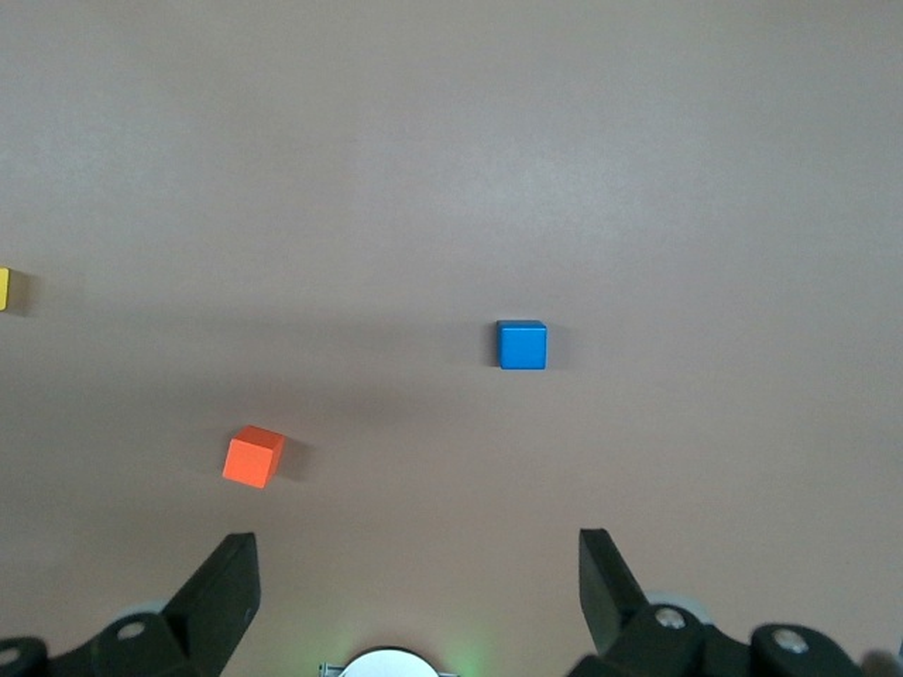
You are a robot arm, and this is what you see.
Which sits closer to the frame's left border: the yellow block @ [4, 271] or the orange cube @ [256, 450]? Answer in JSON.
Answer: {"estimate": "the yellow block"}
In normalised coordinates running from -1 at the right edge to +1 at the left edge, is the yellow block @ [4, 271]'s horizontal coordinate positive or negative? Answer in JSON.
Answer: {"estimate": "positive"}
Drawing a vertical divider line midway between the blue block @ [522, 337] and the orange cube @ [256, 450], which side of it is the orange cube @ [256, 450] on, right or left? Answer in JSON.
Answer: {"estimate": "left"}
